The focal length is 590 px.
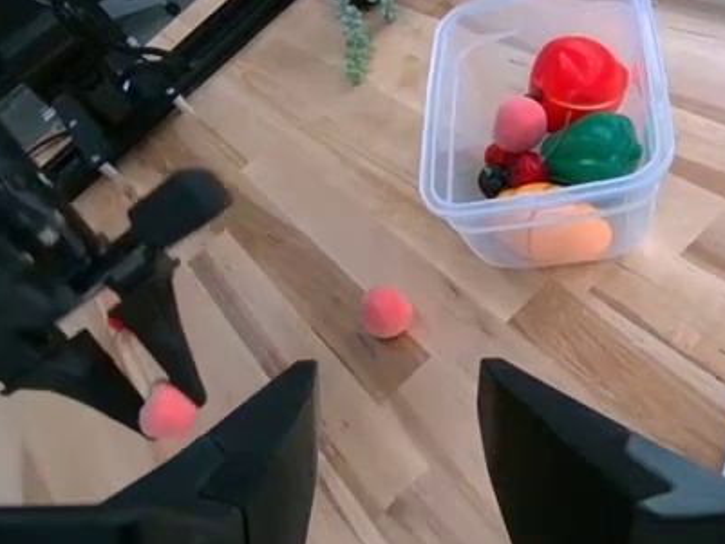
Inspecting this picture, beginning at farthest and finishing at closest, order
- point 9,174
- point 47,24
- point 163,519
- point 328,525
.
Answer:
point 47,24 > point 328,525 > point 9,174 > point 163,519

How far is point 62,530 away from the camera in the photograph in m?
0.04

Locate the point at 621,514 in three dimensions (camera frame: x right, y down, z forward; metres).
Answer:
(0.027, 0.025, 0.061)

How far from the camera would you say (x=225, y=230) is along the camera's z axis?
507 mm

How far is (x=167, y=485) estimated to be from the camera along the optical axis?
0.06m

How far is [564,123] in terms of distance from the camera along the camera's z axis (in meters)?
0.37

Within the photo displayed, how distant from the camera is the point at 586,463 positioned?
0.220ft

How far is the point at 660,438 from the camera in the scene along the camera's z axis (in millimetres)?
282

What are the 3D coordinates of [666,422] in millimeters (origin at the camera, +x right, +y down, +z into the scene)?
(147, 73, 285)

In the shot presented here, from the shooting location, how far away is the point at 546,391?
0.09 m

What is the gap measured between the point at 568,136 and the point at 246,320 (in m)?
0.25

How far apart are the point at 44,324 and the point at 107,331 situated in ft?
0.86

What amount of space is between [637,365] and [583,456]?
0.27 meters

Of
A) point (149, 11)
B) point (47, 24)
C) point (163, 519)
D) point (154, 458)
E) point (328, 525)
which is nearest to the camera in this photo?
point (163, 519)

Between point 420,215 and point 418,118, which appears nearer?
point 420,215

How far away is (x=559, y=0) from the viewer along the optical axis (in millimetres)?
374

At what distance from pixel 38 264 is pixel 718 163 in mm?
364

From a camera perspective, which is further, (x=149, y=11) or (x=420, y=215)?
(x=149, y=11)

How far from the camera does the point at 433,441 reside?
32.9cm

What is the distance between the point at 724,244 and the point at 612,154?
0.08 meters

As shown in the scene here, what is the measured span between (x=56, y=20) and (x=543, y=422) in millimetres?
609

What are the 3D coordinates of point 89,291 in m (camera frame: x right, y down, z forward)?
(-0.126, 0.009, 0.269)

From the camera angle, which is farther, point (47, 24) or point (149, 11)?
point (149, 11)
